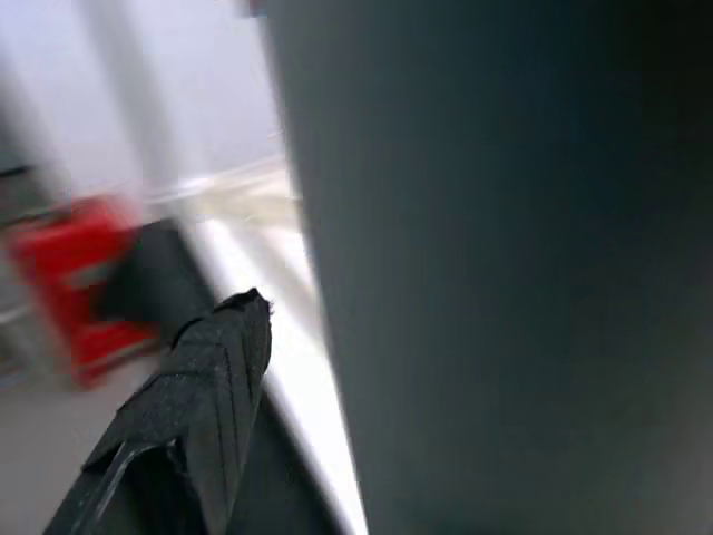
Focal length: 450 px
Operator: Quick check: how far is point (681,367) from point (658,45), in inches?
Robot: About 1.7 in apart.
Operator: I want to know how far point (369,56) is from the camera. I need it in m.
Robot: Close to 0.070 m.
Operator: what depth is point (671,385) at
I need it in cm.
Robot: Point (671,385) sits about 6.5 cm away.
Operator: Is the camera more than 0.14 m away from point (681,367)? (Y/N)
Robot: N
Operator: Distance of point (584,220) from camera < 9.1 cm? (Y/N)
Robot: Y
